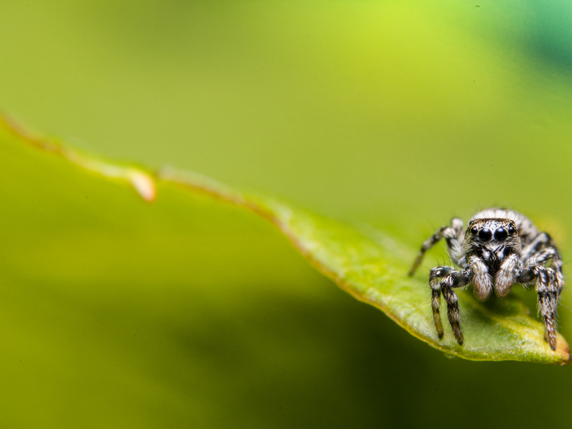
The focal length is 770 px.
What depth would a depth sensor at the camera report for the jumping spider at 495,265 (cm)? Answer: 3.1 cm
